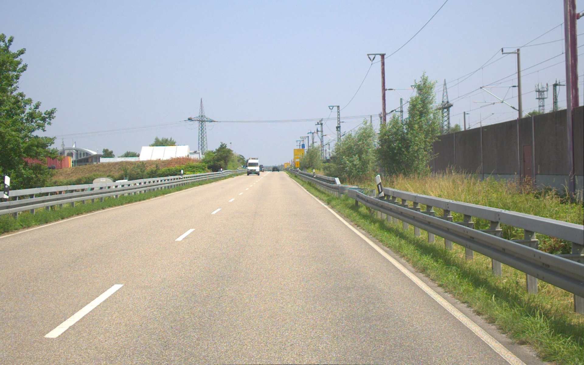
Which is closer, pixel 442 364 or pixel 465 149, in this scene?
pixel 442 364

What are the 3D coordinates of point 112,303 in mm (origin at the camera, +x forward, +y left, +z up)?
(11637, 1978, -1383)

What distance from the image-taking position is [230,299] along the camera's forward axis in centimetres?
1205

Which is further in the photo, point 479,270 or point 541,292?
point 479,270

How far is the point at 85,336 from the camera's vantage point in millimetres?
9342

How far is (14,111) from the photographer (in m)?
36.6

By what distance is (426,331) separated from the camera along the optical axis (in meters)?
9.82

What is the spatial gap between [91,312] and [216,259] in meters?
6.03

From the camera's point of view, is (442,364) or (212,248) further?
(212,248)

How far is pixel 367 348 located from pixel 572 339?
170 centimetres

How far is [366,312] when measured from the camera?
1099cm

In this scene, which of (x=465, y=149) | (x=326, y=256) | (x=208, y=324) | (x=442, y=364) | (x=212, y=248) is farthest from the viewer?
(x=465, y=149)

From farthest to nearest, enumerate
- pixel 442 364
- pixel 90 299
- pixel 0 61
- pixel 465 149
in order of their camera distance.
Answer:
pixel 465 149, pixel 0 61, pixel 90 299, pixel 442 364

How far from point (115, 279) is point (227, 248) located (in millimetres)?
5278

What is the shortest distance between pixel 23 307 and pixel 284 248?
8373mm

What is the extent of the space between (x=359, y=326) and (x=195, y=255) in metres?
7.99

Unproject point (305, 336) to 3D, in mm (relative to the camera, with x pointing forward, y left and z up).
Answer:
(9464, -144, -1419)

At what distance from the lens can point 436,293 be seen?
1264 centimetres

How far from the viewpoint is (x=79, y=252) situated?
723 inches

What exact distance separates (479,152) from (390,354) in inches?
1759

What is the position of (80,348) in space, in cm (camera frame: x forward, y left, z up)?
(880, 177, -142)

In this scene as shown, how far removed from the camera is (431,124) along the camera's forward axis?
5135cm

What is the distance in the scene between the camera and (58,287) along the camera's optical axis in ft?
43.0
